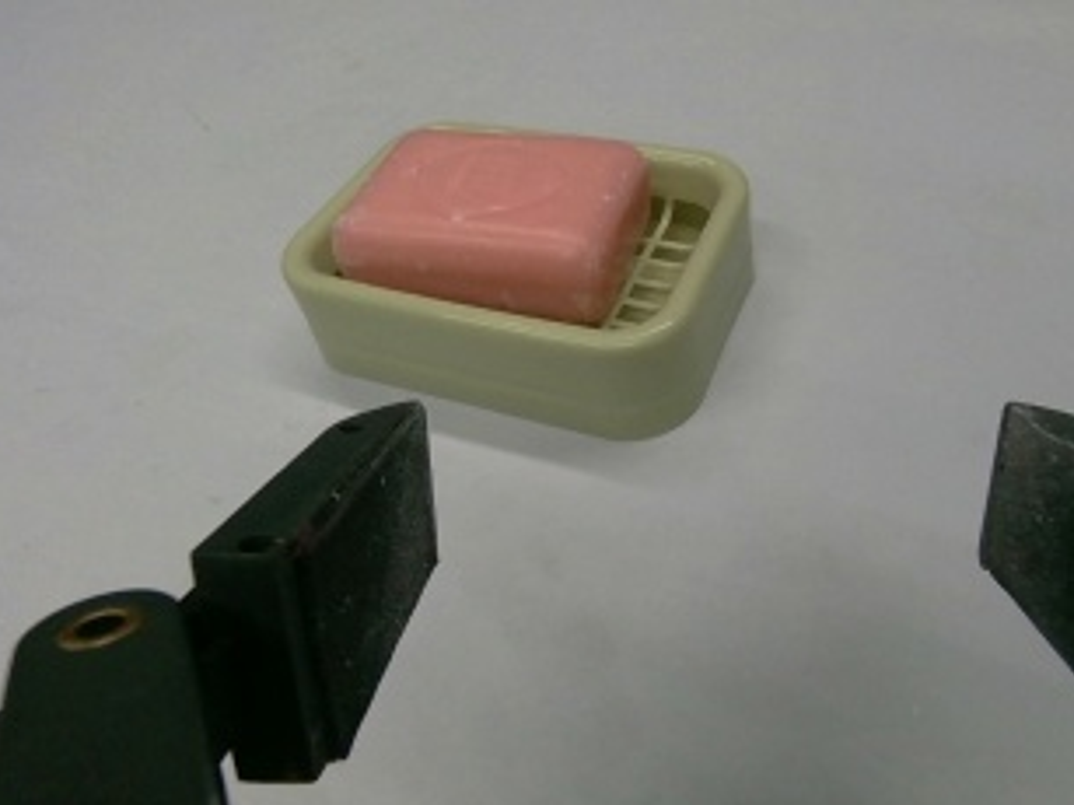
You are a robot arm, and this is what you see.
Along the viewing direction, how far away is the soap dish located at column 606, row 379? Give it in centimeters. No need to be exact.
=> around 19 cm
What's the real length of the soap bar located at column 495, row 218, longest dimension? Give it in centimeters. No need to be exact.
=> around 8 cm
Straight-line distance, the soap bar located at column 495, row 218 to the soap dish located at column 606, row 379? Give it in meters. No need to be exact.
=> around 0.05 m
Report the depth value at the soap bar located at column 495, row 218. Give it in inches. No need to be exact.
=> around 8 in
